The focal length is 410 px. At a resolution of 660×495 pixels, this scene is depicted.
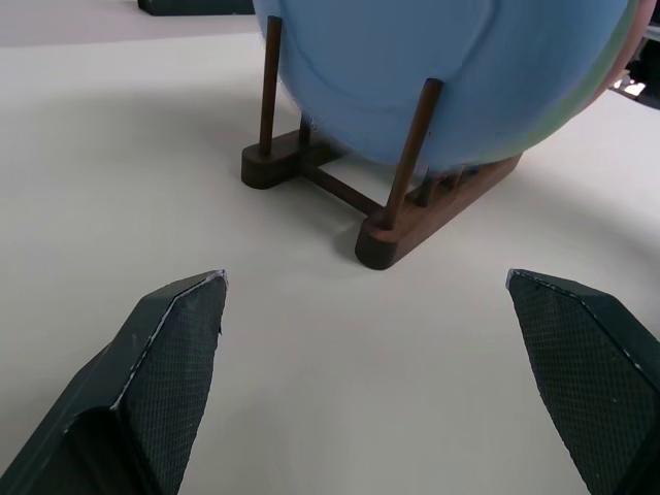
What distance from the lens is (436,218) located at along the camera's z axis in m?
0.25

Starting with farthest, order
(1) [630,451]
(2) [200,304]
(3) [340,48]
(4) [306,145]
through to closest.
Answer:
(4) [306,145]
(3) [340,48]
(2) [200,304]
(1) [630,451]

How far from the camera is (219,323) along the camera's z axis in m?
0.10

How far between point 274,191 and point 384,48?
0.12m

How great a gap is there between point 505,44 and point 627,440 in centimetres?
14.5

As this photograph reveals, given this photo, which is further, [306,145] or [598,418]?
[306,145]

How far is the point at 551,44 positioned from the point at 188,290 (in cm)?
15.7

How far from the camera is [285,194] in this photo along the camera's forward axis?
0.27 metres

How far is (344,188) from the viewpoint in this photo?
0.26 metres

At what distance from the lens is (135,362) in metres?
0.06

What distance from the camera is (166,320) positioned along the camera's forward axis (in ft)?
0.23

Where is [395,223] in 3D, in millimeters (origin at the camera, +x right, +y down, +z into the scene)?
(36, -15, 222)

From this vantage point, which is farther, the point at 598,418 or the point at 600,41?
the point at 600,41

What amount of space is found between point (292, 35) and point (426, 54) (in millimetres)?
80

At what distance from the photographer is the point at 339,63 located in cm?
20.7

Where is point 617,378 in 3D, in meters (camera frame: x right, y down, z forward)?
(0.046, 0.021, 0.065)

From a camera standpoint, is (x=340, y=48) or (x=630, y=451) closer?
(x=630, y=451)

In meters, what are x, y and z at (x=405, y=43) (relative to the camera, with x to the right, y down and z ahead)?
(0.034, -0.092, 0.179)

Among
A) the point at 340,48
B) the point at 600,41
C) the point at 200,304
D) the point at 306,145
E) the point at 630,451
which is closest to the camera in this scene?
the point at 630,451

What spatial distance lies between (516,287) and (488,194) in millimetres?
239

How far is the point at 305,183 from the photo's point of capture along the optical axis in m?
0.28

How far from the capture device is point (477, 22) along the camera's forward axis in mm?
155

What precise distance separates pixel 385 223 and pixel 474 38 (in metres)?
0.10
